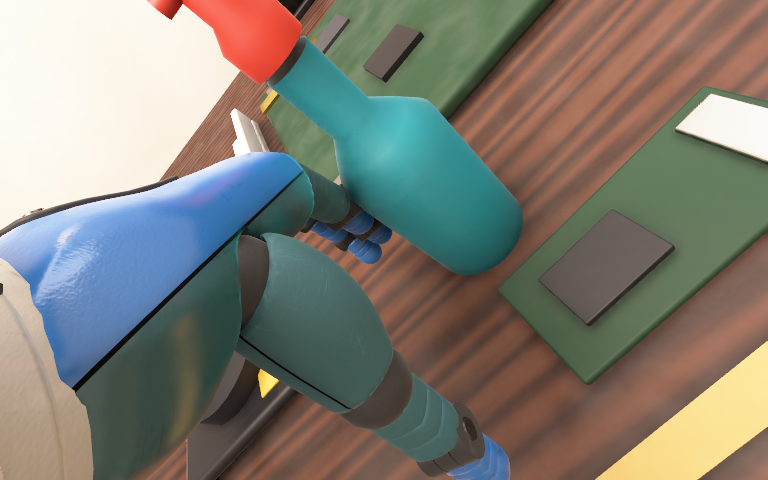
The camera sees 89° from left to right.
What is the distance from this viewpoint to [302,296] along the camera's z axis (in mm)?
84

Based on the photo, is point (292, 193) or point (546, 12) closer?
point (292, 193)

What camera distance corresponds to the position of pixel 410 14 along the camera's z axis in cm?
37.5

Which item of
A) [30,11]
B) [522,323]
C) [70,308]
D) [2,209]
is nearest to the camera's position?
[70,308]

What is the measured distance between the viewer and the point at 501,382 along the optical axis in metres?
0.181

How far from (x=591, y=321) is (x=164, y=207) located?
15.7 cm

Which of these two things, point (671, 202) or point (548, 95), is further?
point (548, 95)

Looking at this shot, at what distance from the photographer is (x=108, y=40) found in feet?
3.193

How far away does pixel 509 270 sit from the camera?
204 millimetres

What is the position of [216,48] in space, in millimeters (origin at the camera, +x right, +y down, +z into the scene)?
(-454, -519, 1068)

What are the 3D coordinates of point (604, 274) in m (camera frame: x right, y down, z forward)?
(0.091, 0.014, 0.164)

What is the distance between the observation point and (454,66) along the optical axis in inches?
11.38

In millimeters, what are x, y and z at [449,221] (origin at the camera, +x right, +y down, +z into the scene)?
(30, -8, 179)

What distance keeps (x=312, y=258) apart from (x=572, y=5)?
271 mm

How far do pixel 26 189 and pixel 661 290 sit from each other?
4.704 feet

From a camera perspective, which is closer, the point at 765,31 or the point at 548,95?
the point at 765,31

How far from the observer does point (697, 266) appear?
5.79 inches

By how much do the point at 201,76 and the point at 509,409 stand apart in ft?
3.925

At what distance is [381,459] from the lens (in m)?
0.205

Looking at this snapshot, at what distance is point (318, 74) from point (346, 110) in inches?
0.65

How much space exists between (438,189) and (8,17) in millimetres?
1224

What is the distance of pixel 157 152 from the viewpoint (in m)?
1.152

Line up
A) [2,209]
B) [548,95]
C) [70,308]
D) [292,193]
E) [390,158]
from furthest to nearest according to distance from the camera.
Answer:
[2,209], [548,95], [390,158], [292,193], [70,308]
